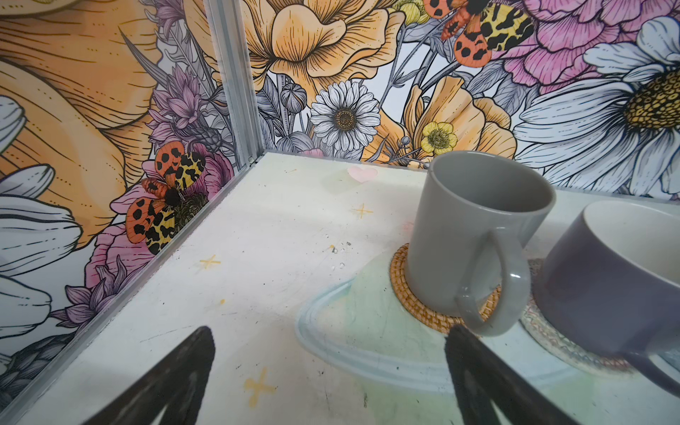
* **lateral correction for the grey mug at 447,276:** right
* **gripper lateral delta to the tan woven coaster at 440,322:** right 9.7 cm
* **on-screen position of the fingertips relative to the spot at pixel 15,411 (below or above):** above
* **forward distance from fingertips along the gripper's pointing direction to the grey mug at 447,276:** 8.1 cm
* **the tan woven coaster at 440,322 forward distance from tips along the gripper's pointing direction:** 8.2 cm
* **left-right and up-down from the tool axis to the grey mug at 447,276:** right 9.2 cm, down 4.3 cm
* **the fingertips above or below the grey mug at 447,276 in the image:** below
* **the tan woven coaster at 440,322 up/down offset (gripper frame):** down 9.3 cm
